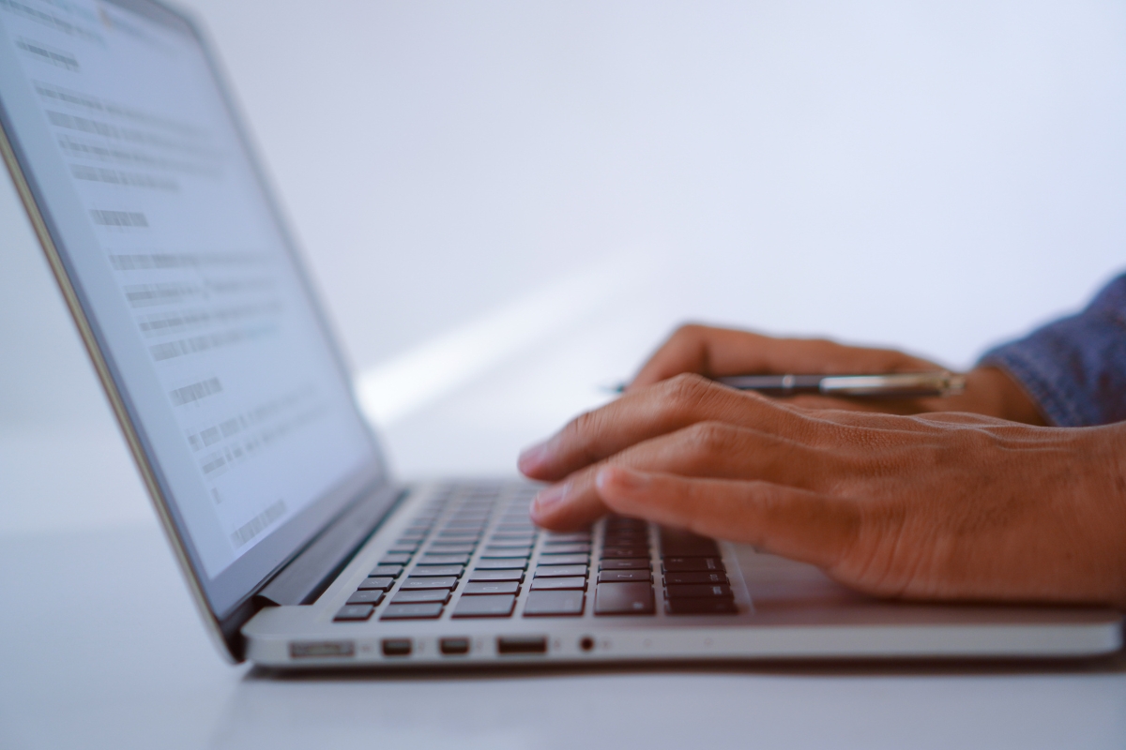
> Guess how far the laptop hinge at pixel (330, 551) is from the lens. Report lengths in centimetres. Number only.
28.0
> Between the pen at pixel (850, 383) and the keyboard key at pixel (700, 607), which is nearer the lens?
keyboard key
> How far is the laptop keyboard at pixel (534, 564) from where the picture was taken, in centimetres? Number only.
25.6
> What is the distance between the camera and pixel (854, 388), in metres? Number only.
0.339
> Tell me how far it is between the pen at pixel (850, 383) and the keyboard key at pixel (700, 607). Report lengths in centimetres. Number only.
15.3
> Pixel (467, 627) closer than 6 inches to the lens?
No.
